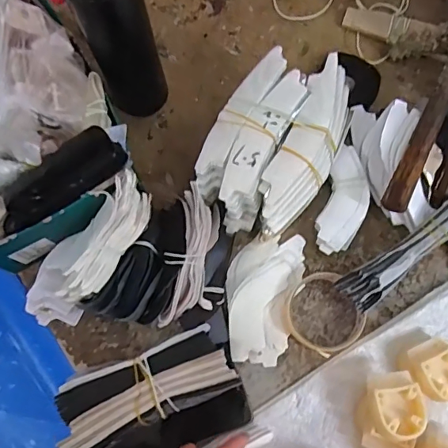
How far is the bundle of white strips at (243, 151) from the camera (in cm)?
51.0
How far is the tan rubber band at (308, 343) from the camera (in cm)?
50.9
